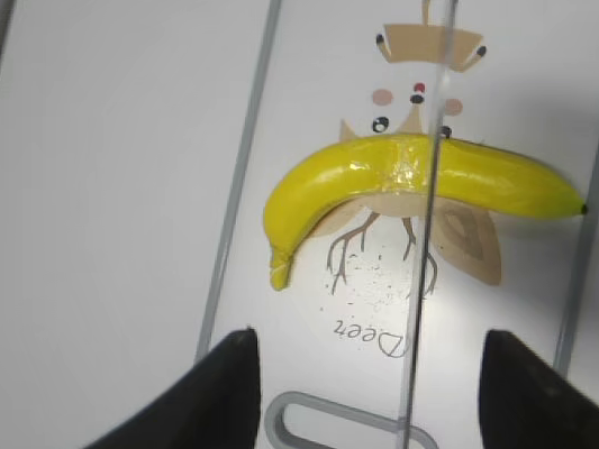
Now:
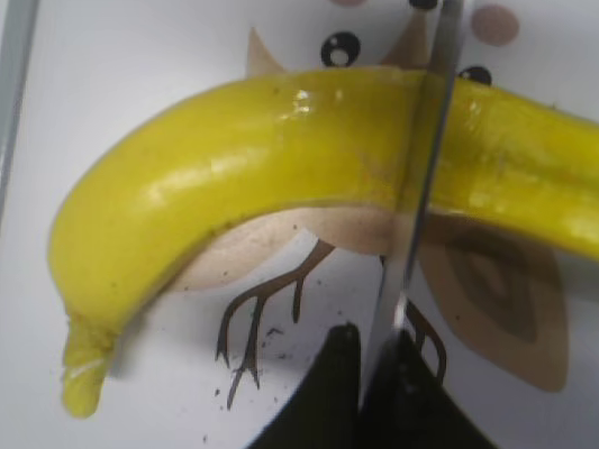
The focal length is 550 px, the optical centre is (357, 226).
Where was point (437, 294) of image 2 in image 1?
[431, 238]
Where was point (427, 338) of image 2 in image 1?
[427, 259]
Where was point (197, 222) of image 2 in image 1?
[317, 204]
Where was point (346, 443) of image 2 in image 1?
on the gripper
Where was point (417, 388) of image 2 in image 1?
on the gripper
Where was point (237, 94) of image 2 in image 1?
[330, 155]
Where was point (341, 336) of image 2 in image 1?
on the gripper
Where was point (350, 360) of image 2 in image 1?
on the gripper
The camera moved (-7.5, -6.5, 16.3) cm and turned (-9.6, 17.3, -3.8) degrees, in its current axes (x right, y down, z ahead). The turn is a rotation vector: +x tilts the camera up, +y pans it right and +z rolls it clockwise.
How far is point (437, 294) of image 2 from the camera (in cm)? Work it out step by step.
In image 1: (431, 238)
Lens distortion: small
With the camera's turn undone = (431, 238) rotated by (9.6, -17.3, 3.8) degrees = (265, 144)
Parallax in x = 265 - 437 = -172 px
Pixels from centre = 265 - 357 = -92 px
Depth = (focal length × move right - pixels from centre × move ahead) / parallax = (550 × (-7.5) - (-92) × 16.3) / (-172) = (-4125 - (-1499.6)) / (-172) = -2625.4 / (-172) = 15.3 cm
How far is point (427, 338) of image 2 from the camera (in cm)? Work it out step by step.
In image 1: (427, 259)
Lens distortion: small
With the camera's turn undone = (427, 259) rotated by (9.6, -17.3, 3.8) degrees = (260, 165)
Parallax in y = 165 - 338 = -173 px
Pixels from centre = 165 - 226 = -61 px
Depth = (focal length × move down - pixels from centre × move ahead) / parallax = (550 × (-6.5) - (-61) × 16.3) / (-173) = (-3575 - (-994.3)) / (-173) = -2580.7 / (-173) = 14.9 cm
